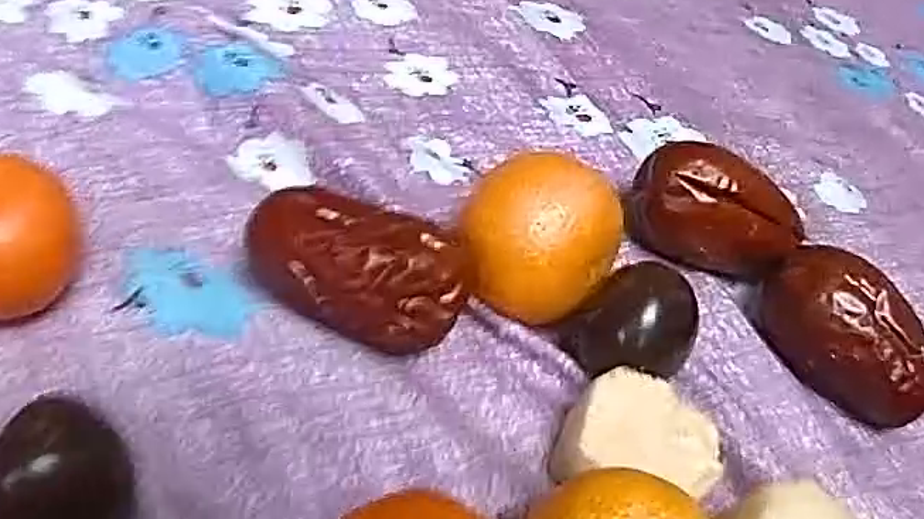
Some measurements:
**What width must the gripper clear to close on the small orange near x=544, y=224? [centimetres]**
Something like 3.1 cm.

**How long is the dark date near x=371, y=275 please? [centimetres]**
Roughly 4.4 cm.

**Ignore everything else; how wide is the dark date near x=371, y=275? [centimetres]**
Probably around 2.5 cm.

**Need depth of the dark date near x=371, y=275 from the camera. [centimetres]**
16.0 cm from the camera.

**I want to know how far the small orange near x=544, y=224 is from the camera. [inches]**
Maybe 6.5 in.

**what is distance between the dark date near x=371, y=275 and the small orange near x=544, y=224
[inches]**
It comes to 1.4 in.

